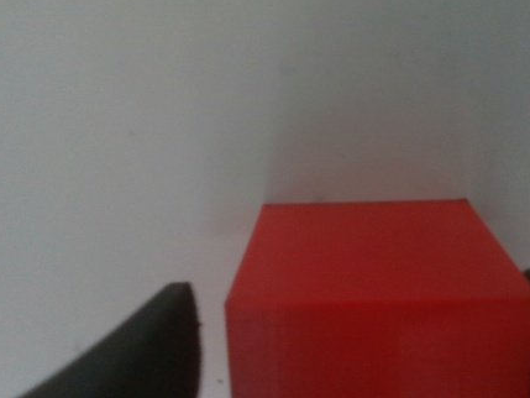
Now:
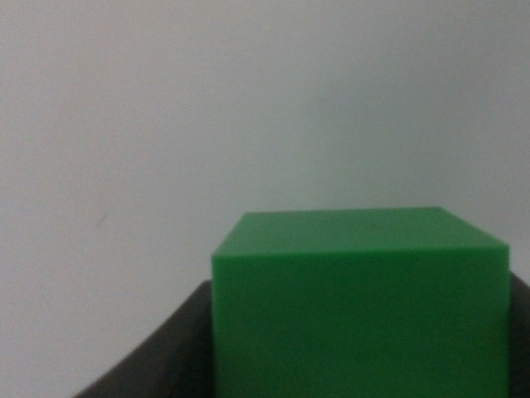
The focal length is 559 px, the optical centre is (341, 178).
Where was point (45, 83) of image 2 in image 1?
out of view
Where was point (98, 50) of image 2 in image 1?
out of view
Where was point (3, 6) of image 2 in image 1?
out of view
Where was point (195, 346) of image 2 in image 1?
on the gripper
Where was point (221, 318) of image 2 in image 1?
on the gripper
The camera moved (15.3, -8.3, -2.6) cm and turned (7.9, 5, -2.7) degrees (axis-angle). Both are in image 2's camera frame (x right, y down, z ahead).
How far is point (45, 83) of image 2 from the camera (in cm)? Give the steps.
Match in image 1: out of view, so can't triangulate
Estimated depth ≈ 16.6 cm
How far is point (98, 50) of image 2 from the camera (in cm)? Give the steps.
Match in image 1: out of view, so can't triangulate
Estimated depth ≈ 16.7 cm
